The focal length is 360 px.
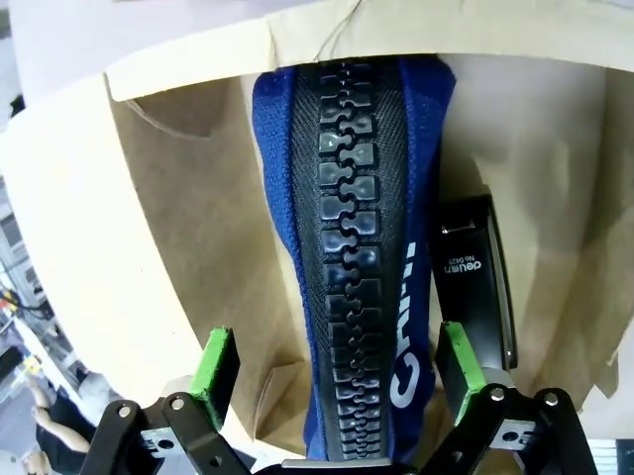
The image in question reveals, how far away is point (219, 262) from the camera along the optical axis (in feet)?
0.61

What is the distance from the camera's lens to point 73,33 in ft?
0.68

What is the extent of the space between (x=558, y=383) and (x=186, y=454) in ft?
0.61

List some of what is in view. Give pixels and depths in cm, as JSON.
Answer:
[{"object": "navy blue zip pouch", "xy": [347, 228], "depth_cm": 9.6}]

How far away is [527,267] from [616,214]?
6.7 centimetres

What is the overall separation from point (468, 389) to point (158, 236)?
13.4 cm

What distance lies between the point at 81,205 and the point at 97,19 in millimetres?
157

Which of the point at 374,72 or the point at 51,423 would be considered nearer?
the point at 374,72

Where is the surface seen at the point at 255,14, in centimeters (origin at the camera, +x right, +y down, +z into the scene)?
(-3.1, -11.9, 15.8)

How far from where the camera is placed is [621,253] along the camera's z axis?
10.1 centimetres

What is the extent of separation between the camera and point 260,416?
0.743 feet

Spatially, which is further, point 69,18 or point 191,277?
point 69,18

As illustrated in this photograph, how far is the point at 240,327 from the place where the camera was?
0.21 metres

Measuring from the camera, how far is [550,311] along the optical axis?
6.91 inches

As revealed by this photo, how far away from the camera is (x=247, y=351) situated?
21.4 centimetres

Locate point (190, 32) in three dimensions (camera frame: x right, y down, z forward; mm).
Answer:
(-73, -125, 177)

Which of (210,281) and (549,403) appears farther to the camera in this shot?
(210,281)

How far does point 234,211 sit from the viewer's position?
7.57 inches
